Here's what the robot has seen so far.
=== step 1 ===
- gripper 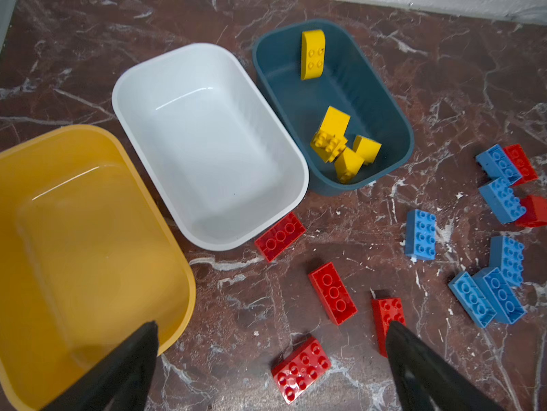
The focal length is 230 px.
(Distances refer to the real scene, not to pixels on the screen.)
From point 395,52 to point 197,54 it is 38.2 cm.
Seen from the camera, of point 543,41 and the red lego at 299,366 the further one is point 543,41.
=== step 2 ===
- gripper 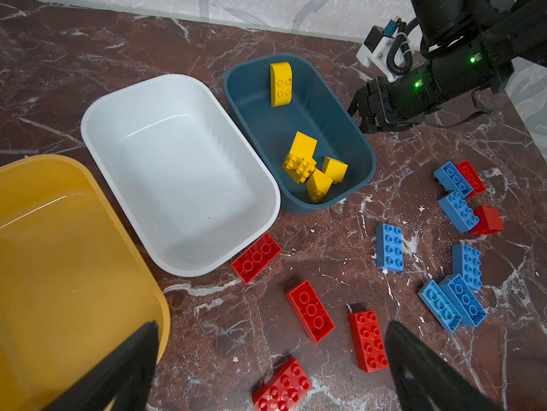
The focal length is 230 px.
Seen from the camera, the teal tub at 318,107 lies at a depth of 40.3 cm.
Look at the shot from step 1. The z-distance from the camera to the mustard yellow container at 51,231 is 27.4 cm.
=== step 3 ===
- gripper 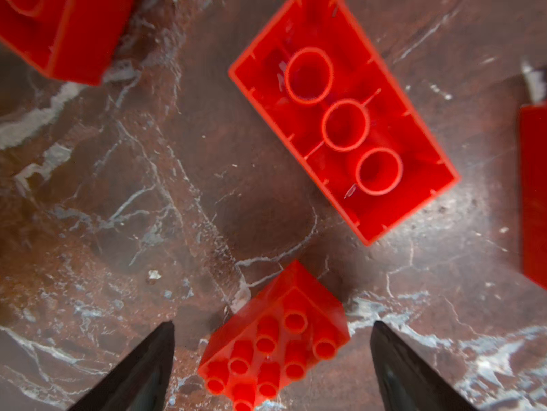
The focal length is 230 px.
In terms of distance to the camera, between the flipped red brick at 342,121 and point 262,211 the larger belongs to point 262,211.
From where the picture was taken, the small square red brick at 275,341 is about 8.8 cm away.
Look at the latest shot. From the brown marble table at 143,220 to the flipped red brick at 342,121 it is 9.3 cm.
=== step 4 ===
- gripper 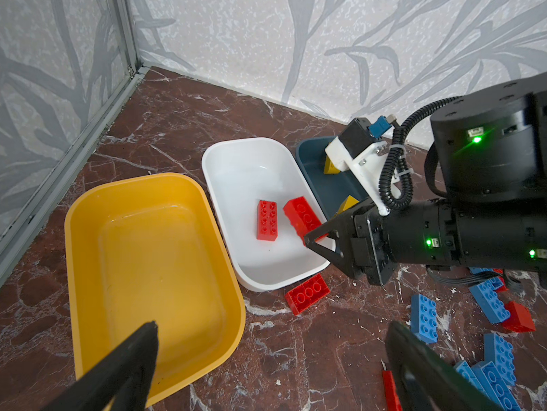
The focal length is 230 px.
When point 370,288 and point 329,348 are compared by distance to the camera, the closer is point 329,348.
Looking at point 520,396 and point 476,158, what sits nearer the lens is point 476,158.
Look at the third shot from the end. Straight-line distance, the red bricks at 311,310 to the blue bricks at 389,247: 15.2 cm.
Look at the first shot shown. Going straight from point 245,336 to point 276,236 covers 12.0 cm.
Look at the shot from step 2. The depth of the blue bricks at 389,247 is 34.9 cm.
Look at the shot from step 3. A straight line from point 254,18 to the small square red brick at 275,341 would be 10.9 cm long.
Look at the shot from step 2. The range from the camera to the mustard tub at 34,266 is 26.0 cm.
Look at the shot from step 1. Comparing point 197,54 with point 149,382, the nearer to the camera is point 149,382.
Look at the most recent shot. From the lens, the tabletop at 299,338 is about 33.5 cm away.
